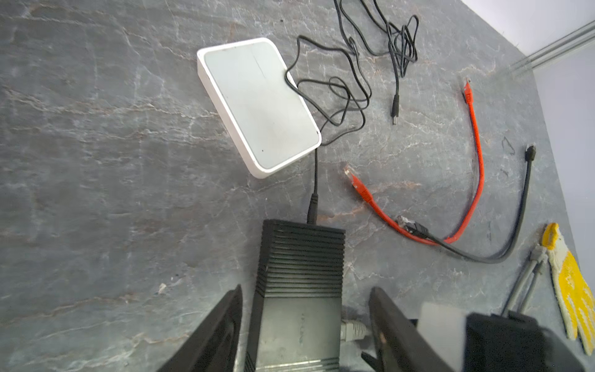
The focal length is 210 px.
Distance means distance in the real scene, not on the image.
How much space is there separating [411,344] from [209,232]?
142 millimetres

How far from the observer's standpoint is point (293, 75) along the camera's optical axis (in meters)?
0.221

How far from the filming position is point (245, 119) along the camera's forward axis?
16.7cm

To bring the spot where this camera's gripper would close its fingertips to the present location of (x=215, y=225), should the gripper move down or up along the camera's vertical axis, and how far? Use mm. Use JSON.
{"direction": "up", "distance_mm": 20}

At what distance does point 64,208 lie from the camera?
129 mm

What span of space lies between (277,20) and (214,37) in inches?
2.94

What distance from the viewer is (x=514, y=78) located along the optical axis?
49.6 cm

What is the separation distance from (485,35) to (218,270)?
2.209ft

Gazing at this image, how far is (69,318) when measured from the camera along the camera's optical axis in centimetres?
12.1

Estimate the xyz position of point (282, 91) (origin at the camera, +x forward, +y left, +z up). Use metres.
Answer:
(0.188, 0.017, 0.076)

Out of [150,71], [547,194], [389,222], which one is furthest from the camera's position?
[547,194]

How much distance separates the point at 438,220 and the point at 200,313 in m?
0.285

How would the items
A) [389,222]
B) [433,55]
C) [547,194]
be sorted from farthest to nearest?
[547,194] → [433,55] → [389,222]

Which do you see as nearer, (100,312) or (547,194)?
(100,312)

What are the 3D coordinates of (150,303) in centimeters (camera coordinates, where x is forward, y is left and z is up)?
(13.7, 9.9, -7.4)

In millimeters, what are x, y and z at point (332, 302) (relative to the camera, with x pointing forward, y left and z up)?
(165, -25, -88)

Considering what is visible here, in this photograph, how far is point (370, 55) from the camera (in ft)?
0.922

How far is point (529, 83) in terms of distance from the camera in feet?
1.749

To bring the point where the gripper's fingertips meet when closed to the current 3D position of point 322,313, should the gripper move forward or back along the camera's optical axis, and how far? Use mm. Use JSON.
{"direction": "forward", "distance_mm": 66}

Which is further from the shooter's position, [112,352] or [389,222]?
[389,222]

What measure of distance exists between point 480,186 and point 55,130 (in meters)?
0.474

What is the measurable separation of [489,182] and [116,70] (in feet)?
1.644

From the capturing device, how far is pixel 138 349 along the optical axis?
0.429 feet

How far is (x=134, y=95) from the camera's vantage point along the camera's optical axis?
15.6 centimetres

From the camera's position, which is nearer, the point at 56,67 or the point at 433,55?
the point at 56,67

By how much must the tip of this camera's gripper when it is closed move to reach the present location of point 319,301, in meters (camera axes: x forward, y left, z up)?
(0.066, -0.015, -0.034)

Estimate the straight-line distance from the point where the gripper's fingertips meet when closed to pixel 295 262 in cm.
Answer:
6.3
